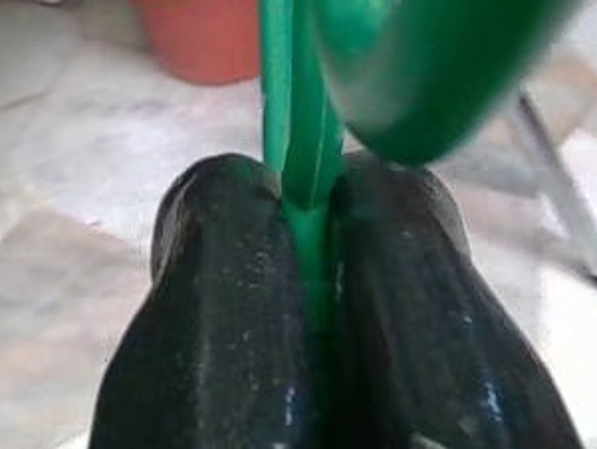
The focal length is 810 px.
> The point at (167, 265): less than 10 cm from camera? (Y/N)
Y.
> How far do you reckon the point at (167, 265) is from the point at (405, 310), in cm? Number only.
2.2
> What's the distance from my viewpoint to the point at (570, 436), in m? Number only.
0.064
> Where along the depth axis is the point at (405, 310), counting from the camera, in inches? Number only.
2.6
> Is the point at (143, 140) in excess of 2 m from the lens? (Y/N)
N.
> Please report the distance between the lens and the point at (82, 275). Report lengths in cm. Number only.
89.9
